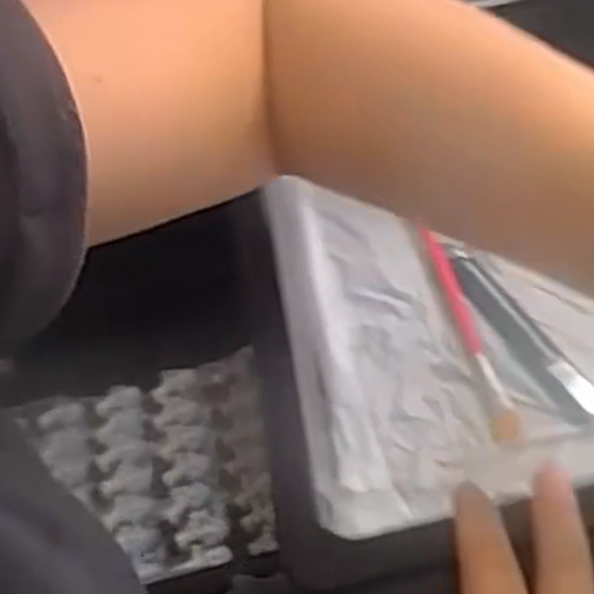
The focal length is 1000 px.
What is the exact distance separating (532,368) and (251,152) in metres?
0.185

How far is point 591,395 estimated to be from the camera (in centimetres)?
45.2

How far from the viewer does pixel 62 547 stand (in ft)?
0.946

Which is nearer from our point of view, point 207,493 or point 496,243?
point 496,243

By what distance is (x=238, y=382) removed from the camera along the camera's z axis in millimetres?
1115

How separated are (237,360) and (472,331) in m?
0.652

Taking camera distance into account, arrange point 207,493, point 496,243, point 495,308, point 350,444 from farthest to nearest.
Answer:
point 207,493 → point 495,308 → point 350,444 → point 496,243

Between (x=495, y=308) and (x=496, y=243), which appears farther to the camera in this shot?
(x=495, y=308)

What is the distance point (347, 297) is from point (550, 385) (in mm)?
112

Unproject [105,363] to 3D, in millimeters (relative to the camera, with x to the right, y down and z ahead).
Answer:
(-207, 74, 1115)

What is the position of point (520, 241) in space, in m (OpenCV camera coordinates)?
(0.073, -0.018, 0.324)

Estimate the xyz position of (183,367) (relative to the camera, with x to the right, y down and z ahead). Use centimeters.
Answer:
(-12.4, 7.9, 111.9)

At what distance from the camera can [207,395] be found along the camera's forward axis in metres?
1.107

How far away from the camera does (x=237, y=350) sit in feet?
3.701

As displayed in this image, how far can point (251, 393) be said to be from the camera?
3.632 feet

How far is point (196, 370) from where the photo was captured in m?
1.115

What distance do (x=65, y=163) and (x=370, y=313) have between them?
243mm

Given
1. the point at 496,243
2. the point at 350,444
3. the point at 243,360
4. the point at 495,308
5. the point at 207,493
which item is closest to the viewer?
the point at 496,243

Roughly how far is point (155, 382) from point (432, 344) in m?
0.656

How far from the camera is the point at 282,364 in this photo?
1.122 metres

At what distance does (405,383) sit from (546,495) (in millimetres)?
169

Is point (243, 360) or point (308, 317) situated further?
point (243, 360)

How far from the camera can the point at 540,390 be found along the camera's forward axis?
0.462 m
